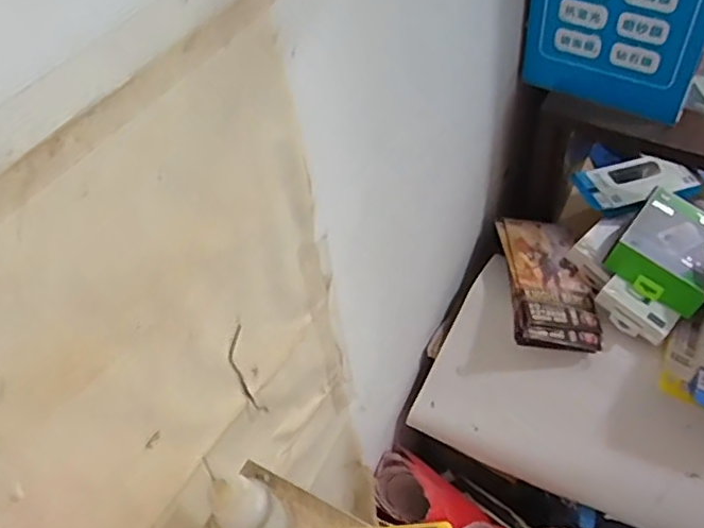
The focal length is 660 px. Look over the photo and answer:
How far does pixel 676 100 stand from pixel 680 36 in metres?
0.088

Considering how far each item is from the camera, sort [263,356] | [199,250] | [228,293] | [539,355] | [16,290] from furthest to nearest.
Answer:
[539,355] → [263,356] → [228,293] → [199,250] → [16,290]

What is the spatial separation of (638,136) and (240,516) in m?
0.698

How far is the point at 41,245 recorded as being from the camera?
335mm

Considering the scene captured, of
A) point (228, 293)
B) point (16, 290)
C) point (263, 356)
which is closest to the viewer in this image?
point (16, 290)

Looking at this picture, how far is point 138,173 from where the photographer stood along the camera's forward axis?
0.369m

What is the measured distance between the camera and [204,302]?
0.459m

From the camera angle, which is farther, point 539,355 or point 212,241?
point 539,355

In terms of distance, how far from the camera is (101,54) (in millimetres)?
329

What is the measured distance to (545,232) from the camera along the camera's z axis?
99.2 cm

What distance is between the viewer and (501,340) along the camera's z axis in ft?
3.078

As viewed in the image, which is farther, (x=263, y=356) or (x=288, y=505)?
(x=263, y=356)

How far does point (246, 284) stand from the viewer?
0.492 m

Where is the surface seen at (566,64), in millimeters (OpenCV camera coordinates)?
(276, -257, 831)

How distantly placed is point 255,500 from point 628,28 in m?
0.676

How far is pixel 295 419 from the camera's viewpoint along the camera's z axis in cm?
65.7

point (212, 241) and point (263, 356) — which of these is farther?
point (263, 356)

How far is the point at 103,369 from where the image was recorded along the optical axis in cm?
39.6

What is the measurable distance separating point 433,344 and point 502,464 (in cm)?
19.9

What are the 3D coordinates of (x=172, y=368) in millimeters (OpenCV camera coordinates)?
(-119, 70, 454)

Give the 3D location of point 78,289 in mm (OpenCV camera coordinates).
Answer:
(-143, 14, 362)

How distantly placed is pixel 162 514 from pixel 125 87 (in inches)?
12.48

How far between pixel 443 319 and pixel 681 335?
33.9cm
